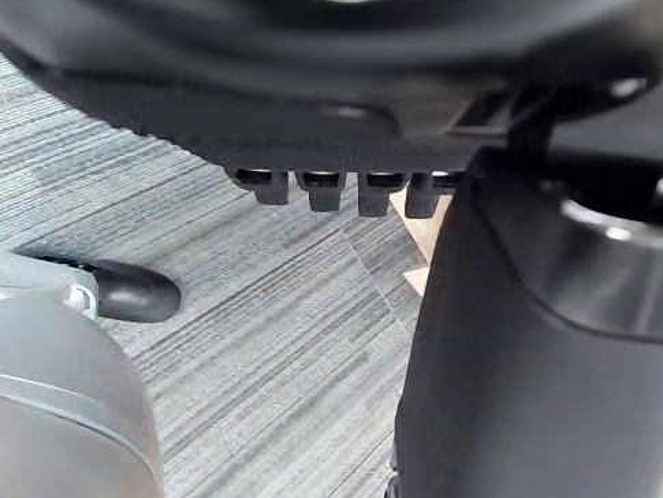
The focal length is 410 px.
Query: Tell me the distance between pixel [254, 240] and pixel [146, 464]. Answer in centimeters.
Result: 42.2 cm
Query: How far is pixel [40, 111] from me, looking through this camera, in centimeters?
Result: 51.8 cm
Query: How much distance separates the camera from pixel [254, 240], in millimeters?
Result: 599 mm
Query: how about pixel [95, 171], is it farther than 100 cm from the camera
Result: no
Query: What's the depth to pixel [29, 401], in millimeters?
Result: 185 mm
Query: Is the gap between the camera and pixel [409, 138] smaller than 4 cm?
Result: no
